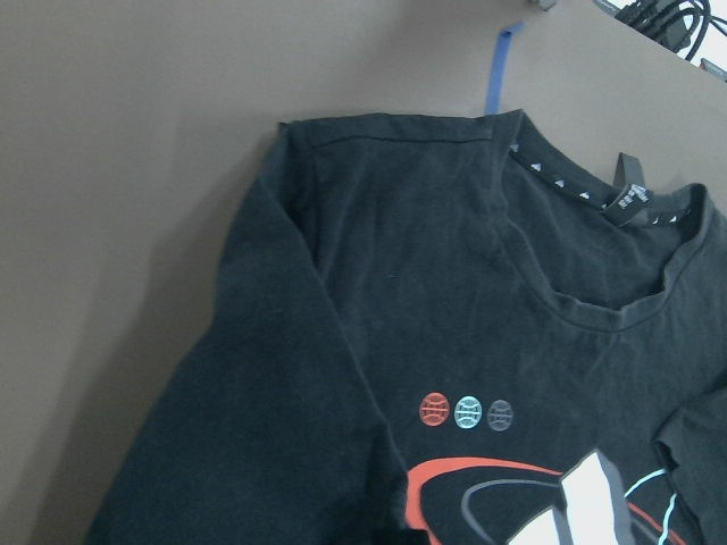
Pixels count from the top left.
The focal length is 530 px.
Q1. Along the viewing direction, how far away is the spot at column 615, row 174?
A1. It's roughly 37.3 centimeters from the lens.

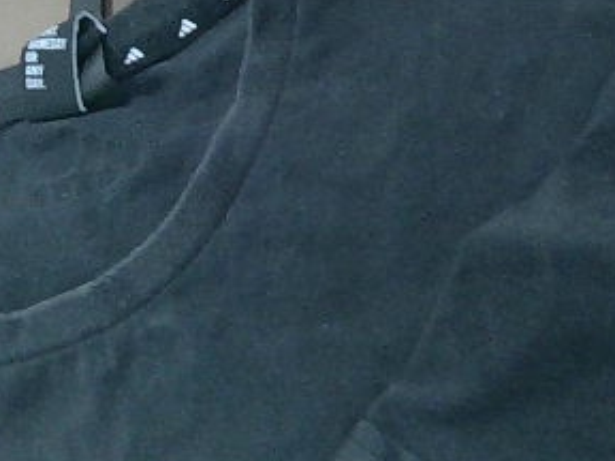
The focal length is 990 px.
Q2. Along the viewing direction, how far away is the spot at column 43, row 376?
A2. It's roughly 30.1 centimeters from the lens.

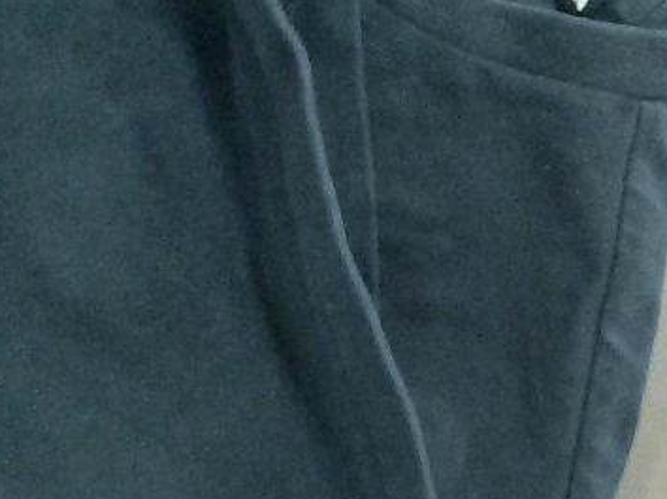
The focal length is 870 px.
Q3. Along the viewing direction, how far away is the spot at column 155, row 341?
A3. It's roughly 17.6 centimeters from the lens.

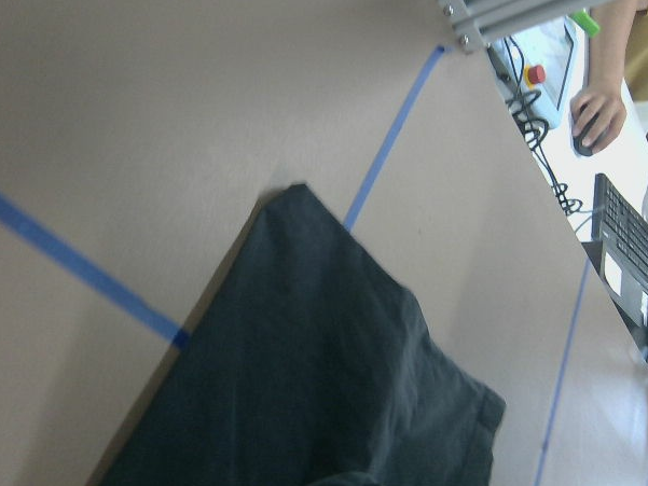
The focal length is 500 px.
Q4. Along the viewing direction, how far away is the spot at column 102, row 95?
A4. It's roughly 25.8 centimeters from the lens.

